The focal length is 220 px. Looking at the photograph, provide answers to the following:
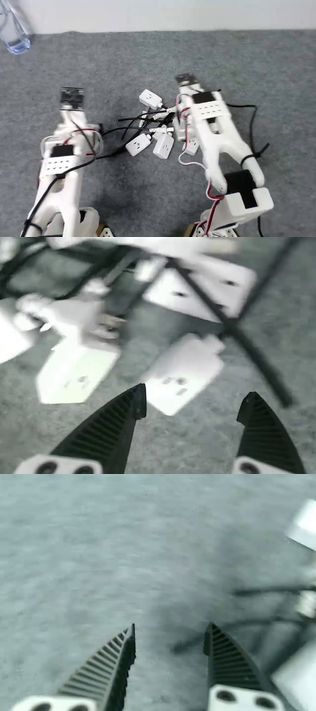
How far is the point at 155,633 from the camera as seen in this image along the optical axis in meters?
0.18

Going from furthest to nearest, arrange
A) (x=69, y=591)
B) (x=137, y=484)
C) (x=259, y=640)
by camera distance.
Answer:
(x=137, y=484), (x=69, y=591), (x=259, y=640)

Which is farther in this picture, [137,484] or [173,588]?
[137,484]

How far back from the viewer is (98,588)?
0.19 m

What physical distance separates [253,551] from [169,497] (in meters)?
0.09

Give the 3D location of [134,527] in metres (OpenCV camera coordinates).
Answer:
(-0.021, -0.061, 0.207)

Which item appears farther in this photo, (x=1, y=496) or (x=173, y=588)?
(x=1, y=496)

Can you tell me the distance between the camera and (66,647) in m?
0.18

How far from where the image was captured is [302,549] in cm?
19.0

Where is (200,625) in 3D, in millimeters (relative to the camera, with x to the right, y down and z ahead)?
(34, 26, 177)

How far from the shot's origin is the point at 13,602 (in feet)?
0.64

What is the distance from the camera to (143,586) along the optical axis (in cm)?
19.0

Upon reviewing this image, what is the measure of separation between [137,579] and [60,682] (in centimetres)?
10.2

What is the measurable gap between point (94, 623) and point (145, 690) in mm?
65

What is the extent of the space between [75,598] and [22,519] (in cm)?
10.3

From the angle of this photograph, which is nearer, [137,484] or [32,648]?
[32,648]

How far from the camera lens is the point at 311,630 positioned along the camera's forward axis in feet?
0.56

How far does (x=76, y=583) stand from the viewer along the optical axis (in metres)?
0.20

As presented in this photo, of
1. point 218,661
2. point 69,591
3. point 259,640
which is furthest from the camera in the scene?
point 69,591

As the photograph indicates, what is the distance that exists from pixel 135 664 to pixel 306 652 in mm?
125

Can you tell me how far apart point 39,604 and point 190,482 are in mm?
180

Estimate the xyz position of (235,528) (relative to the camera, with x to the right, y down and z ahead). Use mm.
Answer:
(70, -57, 200)

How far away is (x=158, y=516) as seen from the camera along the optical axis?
0.686 ft
